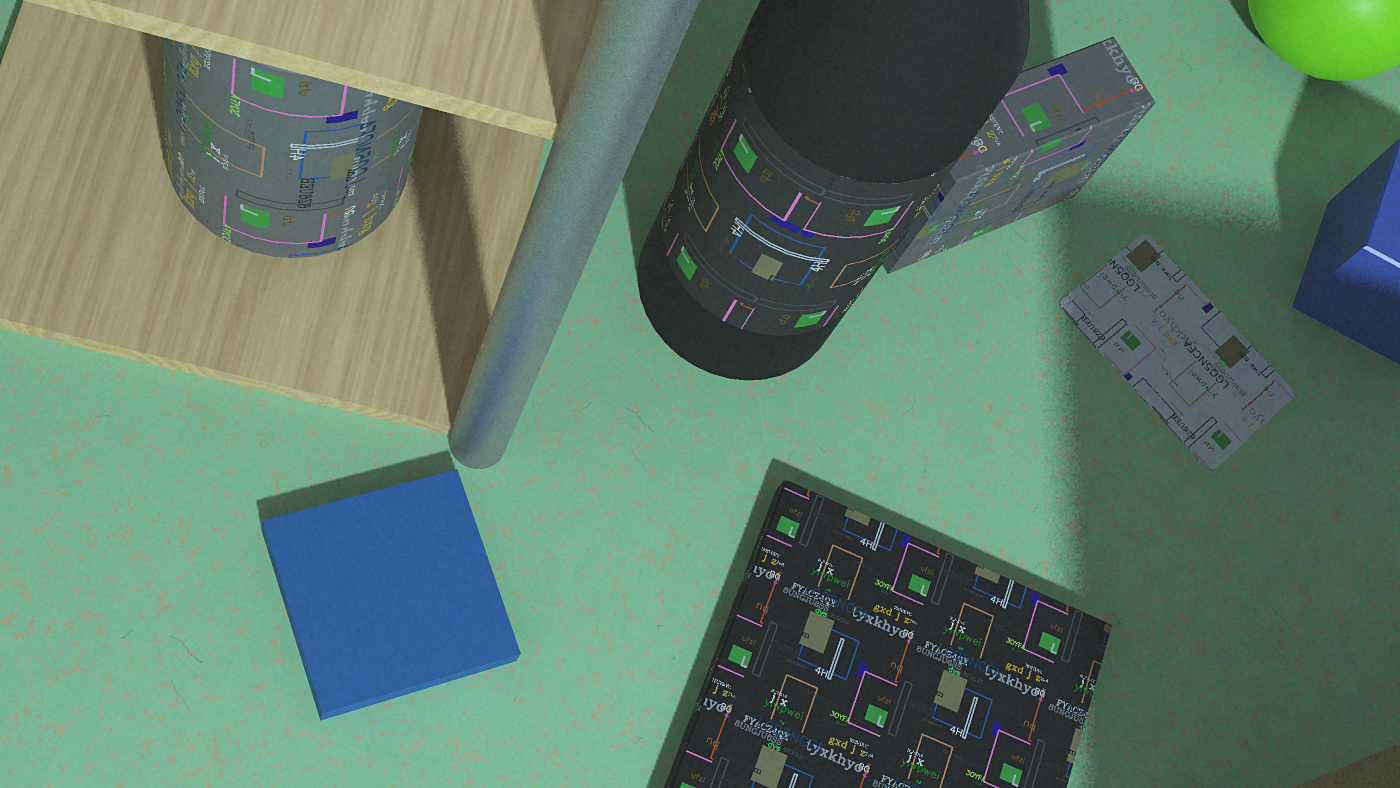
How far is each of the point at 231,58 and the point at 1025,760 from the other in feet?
1.136

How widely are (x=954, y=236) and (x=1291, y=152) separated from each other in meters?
0.169

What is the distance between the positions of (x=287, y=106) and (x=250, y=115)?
0.016m

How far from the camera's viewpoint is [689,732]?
66.3 centimetres

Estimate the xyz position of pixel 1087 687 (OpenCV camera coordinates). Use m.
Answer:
(0.135, 0.102, 0.702)

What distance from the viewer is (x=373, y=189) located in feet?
2.188

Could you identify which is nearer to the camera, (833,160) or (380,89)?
(380,89)

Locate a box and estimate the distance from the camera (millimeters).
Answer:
(1032, 149), 707 millimeters

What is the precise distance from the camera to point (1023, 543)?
2.398 ft

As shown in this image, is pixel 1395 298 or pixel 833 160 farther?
pixel 1395 298

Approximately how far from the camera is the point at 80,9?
0.489 metres

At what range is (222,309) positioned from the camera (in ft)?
2.239

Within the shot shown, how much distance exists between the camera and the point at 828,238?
627mm

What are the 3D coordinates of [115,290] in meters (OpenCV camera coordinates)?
(-0.195, -0.035, 0.676)

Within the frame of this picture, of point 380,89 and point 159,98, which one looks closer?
point 380,89

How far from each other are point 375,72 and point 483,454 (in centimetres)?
20.8

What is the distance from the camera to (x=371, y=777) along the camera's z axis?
25.30 inches

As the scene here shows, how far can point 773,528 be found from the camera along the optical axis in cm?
69.7
